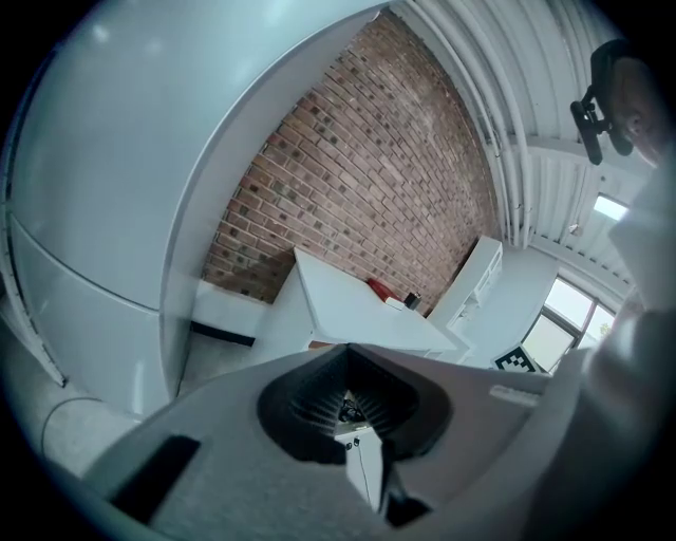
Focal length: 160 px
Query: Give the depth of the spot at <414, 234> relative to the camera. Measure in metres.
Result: Close to 1.159 metres.
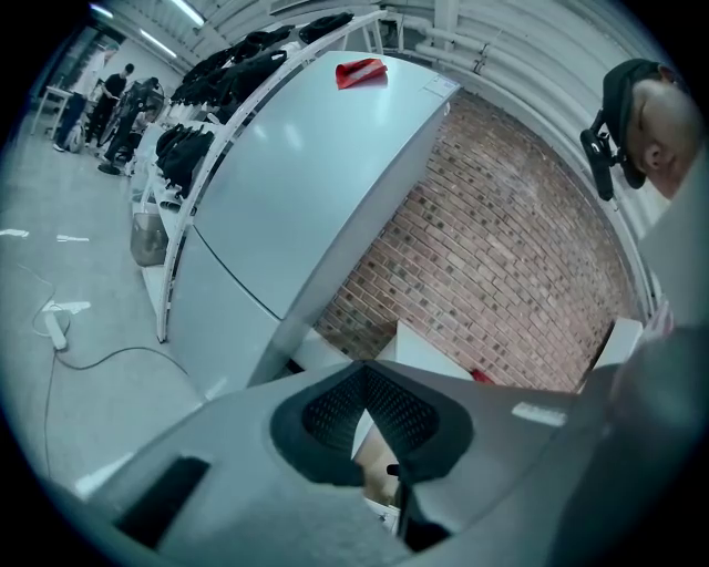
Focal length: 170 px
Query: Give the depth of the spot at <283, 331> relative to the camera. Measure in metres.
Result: Close to 0.455 metres.
